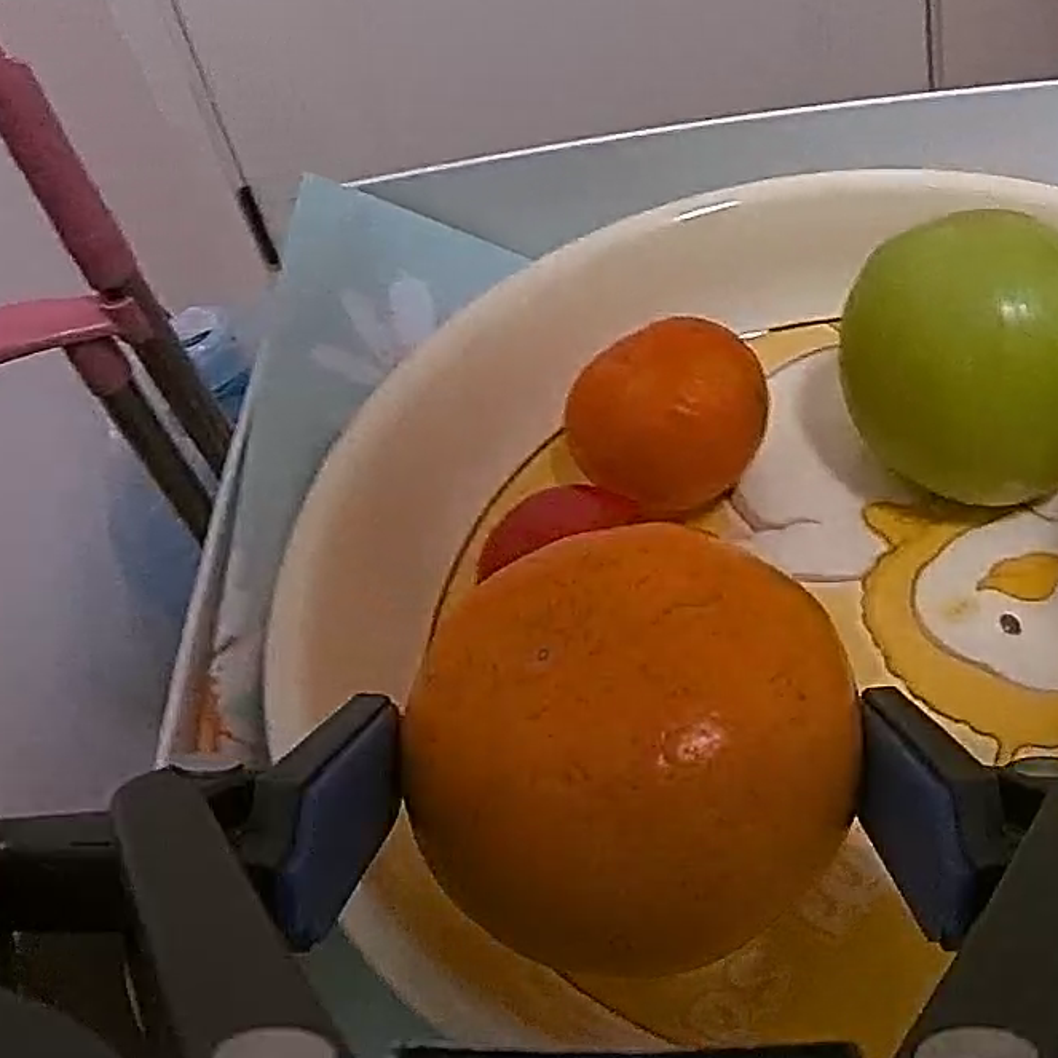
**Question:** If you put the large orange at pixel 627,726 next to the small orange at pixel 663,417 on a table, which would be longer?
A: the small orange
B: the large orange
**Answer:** B

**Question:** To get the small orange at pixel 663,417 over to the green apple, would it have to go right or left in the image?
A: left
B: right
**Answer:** B

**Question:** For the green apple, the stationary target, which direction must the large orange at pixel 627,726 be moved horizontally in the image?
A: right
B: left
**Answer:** A

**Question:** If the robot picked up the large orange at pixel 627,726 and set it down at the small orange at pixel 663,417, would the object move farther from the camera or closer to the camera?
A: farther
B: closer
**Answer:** A

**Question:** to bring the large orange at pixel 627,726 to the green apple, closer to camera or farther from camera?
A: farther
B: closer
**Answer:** A

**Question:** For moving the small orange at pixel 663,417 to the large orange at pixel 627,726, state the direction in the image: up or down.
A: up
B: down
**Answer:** B

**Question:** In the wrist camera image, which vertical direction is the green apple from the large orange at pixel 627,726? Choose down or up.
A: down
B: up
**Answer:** B

